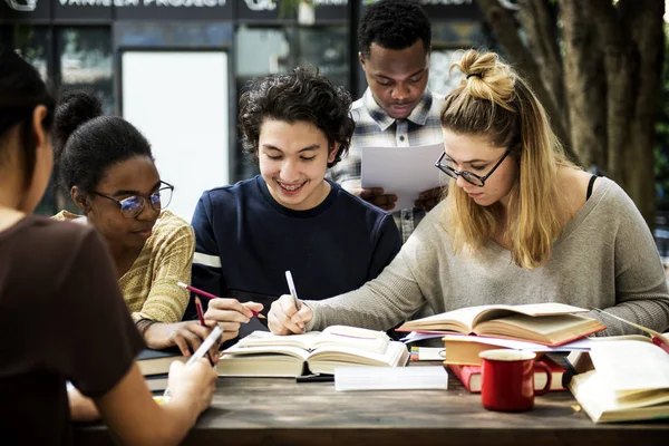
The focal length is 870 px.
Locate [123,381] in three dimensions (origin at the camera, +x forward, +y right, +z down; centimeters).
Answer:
(159, -39, 29)

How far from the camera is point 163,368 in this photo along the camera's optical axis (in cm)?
217

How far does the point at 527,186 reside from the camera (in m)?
2.80

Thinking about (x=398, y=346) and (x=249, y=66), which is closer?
(x=398, y=346)

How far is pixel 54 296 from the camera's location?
1.46 metres

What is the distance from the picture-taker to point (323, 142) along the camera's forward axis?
3.00 m

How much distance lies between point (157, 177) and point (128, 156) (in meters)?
0.12

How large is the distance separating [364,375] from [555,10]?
8747 mm

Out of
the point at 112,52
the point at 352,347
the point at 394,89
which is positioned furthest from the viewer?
the point at 112,52

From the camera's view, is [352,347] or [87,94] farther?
[87,94]

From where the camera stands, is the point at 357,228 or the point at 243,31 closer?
the point at 357,228

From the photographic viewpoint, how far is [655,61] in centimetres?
531

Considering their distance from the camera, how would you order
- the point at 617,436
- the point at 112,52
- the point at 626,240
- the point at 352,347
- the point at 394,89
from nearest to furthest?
the point at 617,436, the point at 352,347, the point at 626,240, the point at 394,89, the point at 112,52

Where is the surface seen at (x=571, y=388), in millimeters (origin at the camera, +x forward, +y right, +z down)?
(2123, 578, 404)

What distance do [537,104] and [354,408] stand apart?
4.37 feet

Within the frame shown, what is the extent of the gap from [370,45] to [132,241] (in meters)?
1.57

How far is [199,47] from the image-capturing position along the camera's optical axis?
34.0ft

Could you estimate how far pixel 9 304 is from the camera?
145 cm

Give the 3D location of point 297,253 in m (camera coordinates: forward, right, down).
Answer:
(3.05, -0.13, 0.11)

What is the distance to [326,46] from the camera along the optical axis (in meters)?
10.6

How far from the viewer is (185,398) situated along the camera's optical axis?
6.16 ft

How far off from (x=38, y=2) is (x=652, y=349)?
9664 mm

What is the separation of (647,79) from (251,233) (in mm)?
3287
